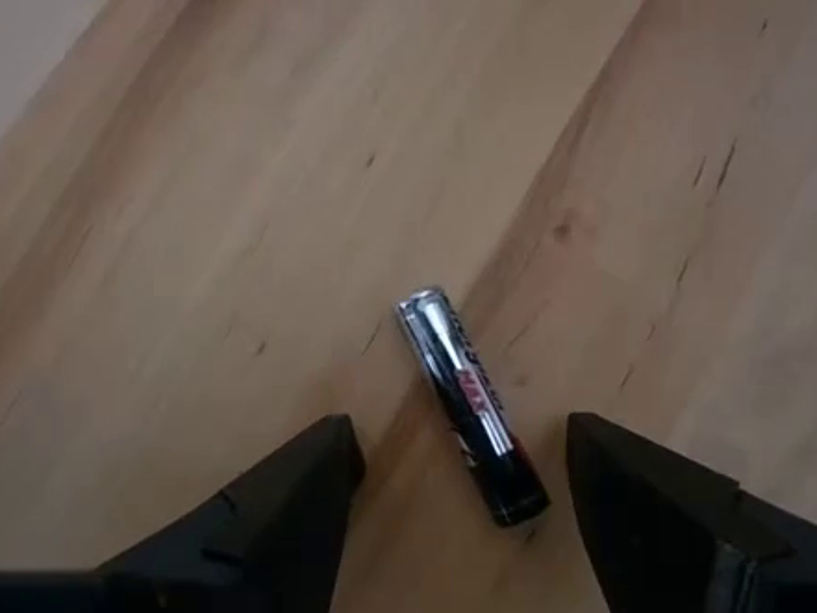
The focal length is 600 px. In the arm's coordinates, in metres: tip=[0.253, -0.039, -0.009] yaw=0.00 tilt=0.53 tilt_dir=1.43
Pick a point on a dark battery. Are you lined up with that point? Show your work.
Dark battery: at (473, 402)
Where the gripper would land: (450, 443)
Error right in the image ~ 0.003 m
Error up in the image ~ 0.007 m
Image right, in the arm's axes = (cos(yaw), sin(yaw)) = (cos(0.00), sin(0.00)) = (1.000, 0.000)
Image up, in the arm's axes = (-sin(yaw), cos(yaw)) = (0.000, 1.000)
Move = error right * image right + error up * image up = 0.003 * (1.000, 0.000) + 0.007 * (0.000, 1.000) = (0.003, 0.007) m
Target = tip + move = (0.253, -0.039) + (0.003, 0.007) = (0.256, -0.032) m
Length of the move = sqrt(0.003**2 + 0.007**2) = 0.008 m
Lined up (within 0.02 m)? 0.008 < 0.02, so yes
